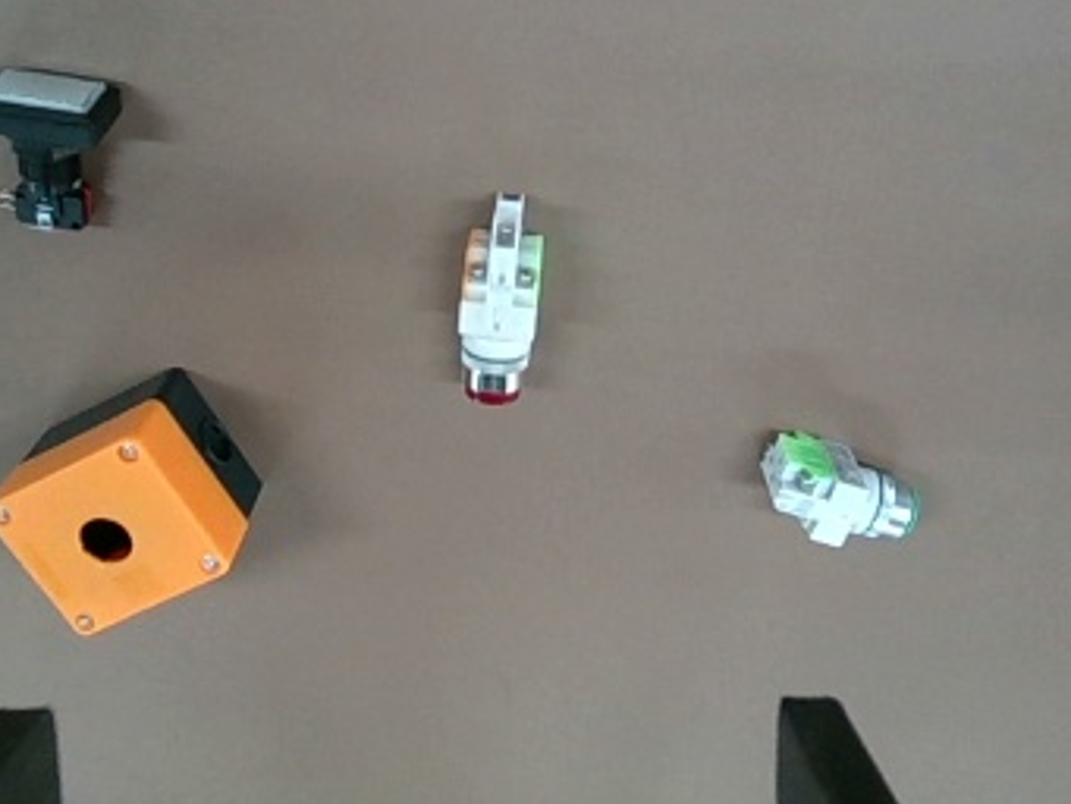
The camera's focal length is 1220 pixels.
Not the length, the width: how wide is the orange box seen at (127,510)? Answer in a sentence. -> The physical width of the orange box seen at (127,510) comes out to 0.097 metres.
